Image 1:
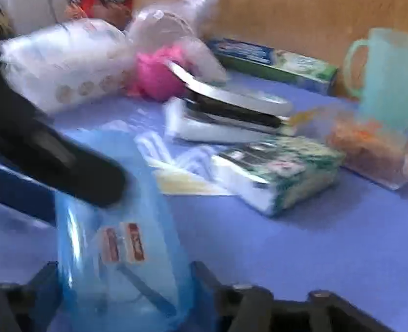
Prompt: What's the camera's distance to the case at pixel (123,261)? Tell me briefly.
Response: It's about 11.3 cm away.

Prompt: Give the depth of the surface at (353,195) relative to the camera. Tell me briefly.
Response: Its depth is about 23.8 cm.

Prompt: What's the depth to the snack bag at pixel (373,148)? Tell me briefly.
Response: The snack bag at pixel (373,148) sits about 24.6 cm away.

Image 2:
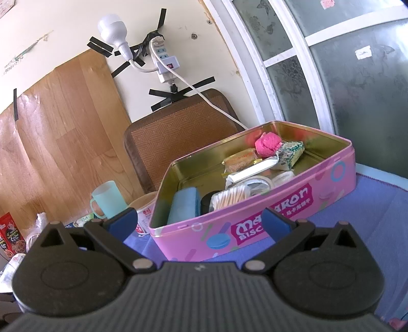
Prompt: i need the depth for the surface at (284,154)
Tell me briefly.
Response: I'd estimate 35.9 cm.

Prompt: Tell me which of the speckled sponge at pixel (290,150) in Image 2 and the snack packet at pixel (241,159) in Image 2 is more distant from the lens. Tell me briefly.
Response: Farther: the snack packet

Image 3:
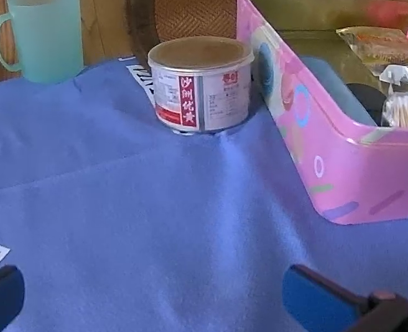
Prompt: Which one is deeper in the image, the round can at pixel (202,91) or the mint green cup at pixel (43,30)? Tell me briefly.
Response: The mint green cup is farther.

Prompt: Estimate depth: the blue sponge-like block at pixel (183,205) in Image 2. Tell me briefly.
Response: Depth: 31.1 cm.

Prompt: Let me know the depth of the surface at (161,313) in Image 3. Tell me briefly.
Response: 19.9 cm, roughly.

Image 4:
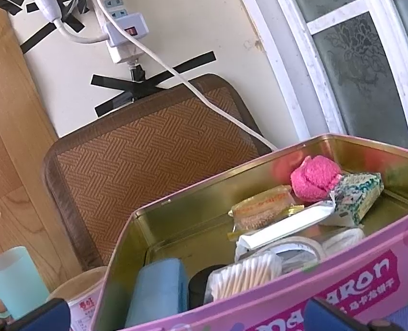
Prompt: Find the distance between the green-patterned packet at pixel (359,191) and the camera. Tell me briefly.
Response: Roughly 36.4 cm from the viewpoint.

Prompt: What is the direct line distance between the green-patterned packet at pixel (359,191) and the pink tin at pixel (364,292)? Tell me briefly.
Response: Approximately 18.2 cm.

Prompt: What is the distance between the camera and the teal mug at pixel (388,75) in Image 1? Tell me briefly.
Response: I'd say 36.9 cm.

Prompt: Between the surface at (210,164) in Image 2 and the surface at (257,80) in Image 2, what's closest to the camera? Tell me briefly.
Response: The nearer one is the surface at (210,164) in Image 2.

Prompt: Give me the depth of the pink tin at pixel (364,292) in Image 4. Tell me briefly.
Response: Roughly 20.3 cm.

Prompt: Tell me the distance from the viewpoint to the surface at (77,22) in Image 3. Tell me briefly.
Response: Its depth is about 42.7 cm.

